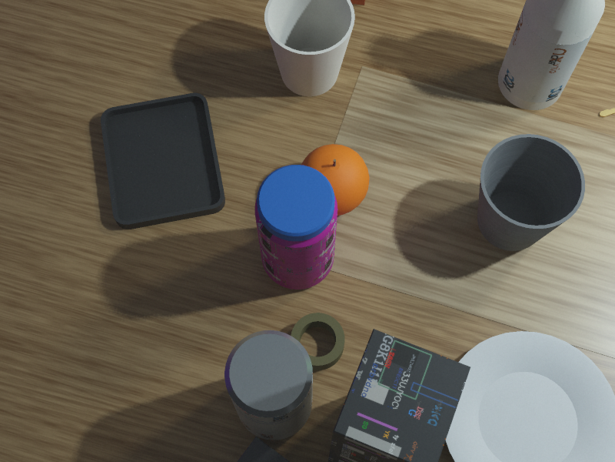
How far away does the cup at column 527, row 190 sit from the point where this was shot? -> About 81.5 cm.
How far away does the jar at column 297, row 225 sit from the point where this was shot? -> About 67.1 cm.
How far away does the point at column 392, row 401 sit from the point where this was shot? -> About 54.7 cm.
